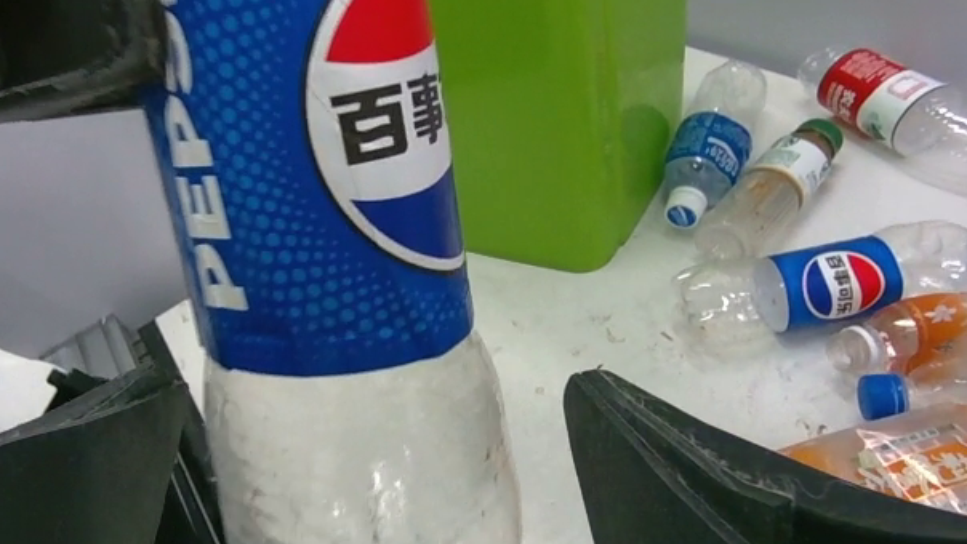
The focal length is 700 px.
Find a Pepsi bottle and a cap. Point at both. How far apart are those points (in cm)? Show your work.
Pepsi bottle: pixel (807, 288), depth ≈ 47.9 cm
Cap: pixel (882, 392), depth ≈ 41.9 cm
Difference across the image ≈ 6.5 cm
Depth difference = 47.9 - 41.9 = 6.0 cm
Distance = sqrt(difference across the image^2 + depth difference^2) = sqrt(6.5^2 + 6.0^2) = 8.8 cm
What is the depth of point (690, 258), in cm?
59.7
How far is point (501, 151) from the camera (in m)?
0.56
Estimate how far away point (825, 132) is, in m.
0.60
